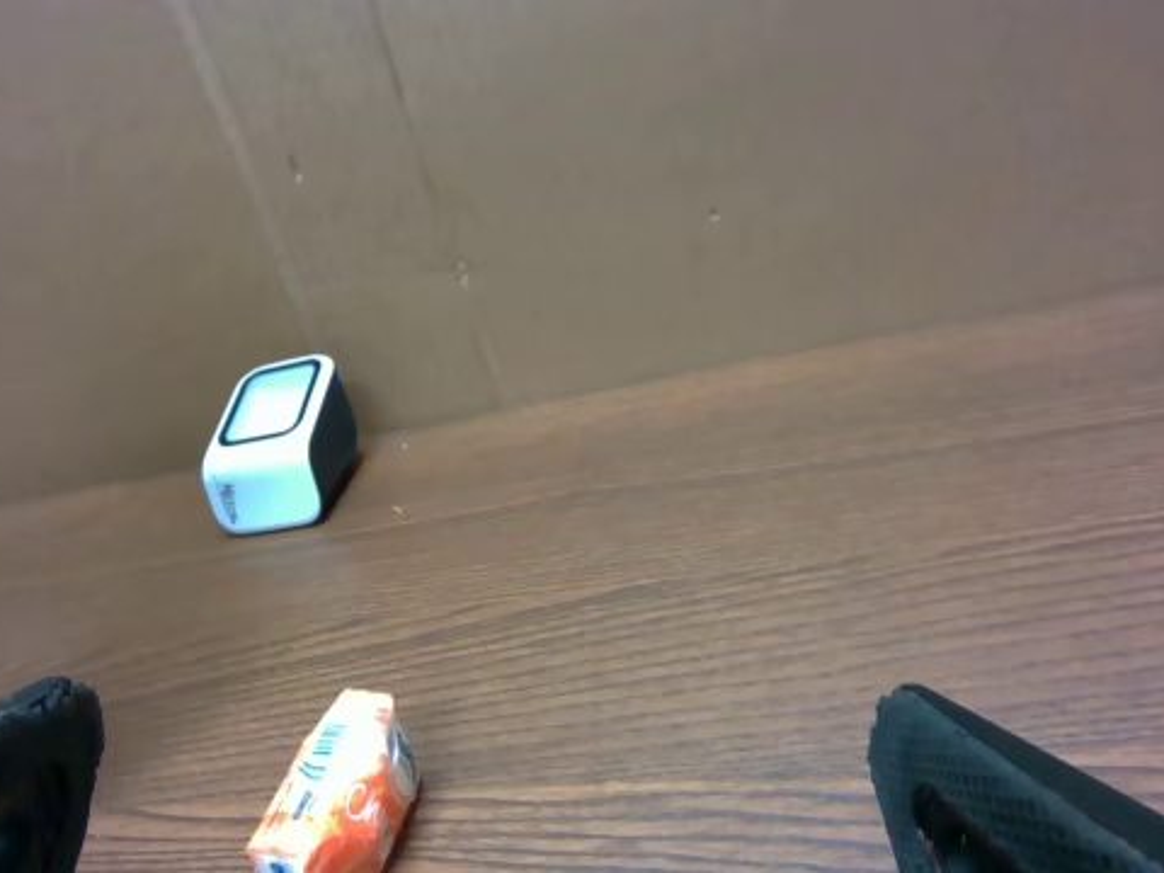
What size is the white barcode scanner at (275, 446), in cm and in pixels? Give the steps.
True size ≈ 11.7 cm
Opposite edges: (203, 461), (356, 430)
Apparent size = sqrt((356 - 203)^2 + (461 - 430)^2) = 156 px
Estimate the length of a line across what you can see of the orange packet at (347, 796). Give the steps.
True size ≈ 4.7 cm
Opposite edges: (292, 766), (401, 826)
Apparent size = sqrt((401 - 292)^2 + (826 - 766)^2) = 124 px
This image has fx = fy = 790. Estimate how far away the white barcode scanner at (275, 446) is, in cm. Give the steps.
Depth = focal length * true size / apparent size = 790 * 11.7 / 156 = 59.2 cm
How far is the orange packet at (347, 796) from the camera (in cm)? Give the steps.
Depth = focal length * true size / apparent size = 790 * 4.7 / 124 = 29.9 cm
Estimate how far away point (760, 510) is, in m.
0.433
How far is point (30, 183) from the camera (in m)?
0.653
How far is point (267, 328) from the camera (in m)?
0.674
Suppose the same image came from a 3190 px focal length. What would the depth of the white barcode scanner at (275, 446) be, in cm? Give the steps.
Depth = focal length * true size / apparent size = 3190 * 11.7 / 156 = 239.2 cm
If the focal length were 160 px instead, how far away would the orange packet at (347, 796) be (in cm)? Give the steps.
Depth = focal length * true size / apparent size = 160 * 4.7 / 124 = 6.1 cm
